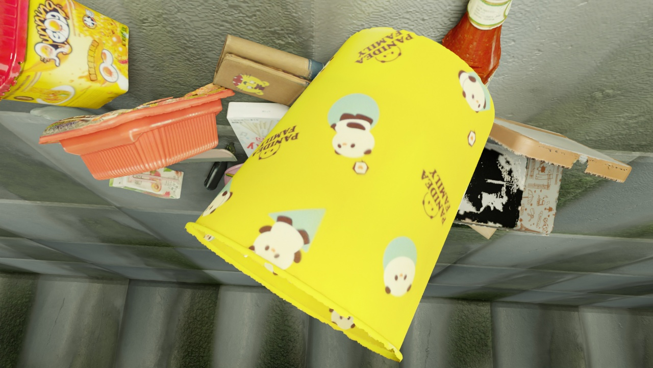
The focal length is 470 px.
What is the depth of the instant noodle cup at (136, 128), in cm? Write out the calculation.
Opposite edges: (39, 141), (234, 93)
Actual size ≈ 24.1 cm
Size in pixels = √((234 − 39)² + (141 − 93)²) = 201 px
Depth = focal length × actual size / size in pixels = 470 × 24.1 / 201 = 56.4 cm
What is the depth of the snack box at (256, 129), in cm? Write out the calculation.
Opposite edges: (227, 110), (288, 110)
Actual size ≈ 9.1 cm
Size in pixels = 288 − 227 = 61 px
Depth = focal length × actual size / size in pixels = 470 × 9.1 / 61 = 70.1 cm
